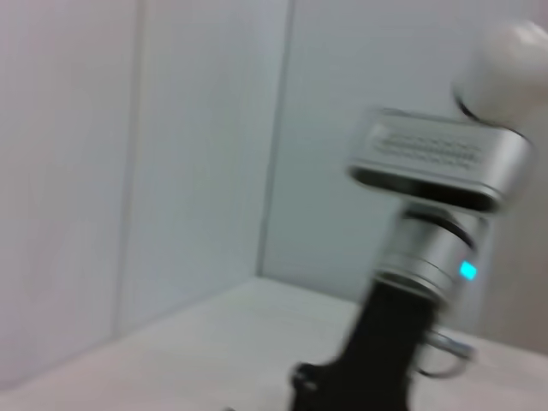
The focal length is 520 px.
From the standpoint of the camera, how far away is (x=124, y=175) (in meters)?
0.569

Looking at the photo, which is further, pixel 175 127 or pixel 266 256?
pixel 266 256

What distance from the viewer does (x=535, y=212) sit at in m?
0.983

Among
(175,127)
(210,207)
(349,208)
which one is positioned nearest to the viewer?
(175,127)

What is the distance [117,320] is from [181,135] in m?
0.235

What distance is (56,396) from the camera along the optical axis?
0.510 m

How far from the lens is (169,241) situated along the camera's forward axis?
673mm

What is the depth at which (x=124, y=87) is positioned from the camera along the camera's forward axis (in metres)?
0.543

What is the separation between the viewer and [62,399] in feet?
1.657

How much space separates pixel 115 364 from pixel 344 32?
0.611 metres

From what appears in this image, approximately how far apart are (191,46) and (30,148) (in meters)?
0.254

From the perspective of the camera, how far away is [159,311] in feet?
2.254

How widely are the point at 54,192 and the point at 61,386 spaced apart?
0.649ft

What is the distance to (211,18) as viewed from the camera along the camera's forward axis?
658 millimetres

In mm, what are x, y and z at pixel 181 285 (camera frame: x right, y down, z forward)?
(-119, 107, 722)

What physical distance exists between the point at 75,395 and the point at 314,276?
20.03 inches

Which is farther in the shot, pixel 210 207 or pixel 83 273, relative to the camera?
pixel 210 207

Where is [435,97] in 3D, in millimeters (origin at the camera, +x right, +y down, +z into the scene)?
(266, -177, 837)

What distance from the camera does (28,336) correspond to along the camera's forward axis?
49.7 cm

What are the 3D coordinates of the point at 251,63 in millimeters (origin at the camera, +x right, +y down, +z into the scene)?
(-25, -212, 768)

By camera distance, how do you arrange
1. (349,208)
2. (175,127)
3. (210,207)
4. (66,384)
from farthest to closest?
1. (349,208)
2. (210,207)
3. (175,127)
4. (66,384)

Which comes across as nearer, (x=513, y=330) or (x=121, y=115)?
(x=121, y=115)
